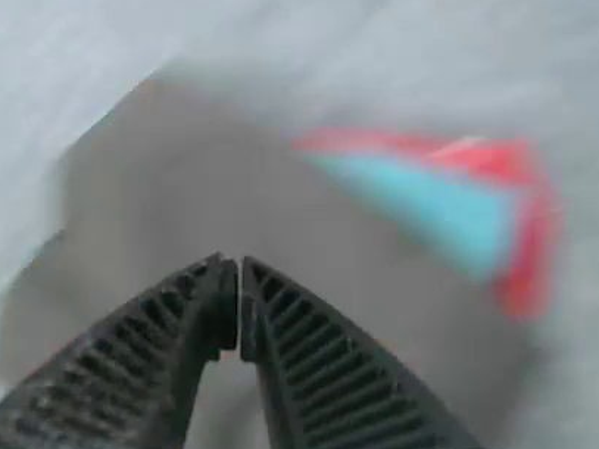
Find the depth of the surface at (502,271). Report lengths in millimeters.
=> approximately 268 millimeters
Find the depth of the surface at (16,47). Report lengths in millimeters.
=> approximately 297 millimeters
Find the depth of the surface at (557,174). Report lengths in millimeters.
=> approximately 314 millimeters
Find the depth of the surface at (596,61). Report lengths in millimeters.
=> approximately 323 millimeters
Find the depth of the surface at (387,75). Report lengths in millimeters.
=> approximately 312 millimeters
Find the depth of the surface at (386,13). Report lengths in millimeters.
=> approximately 316 millimeters
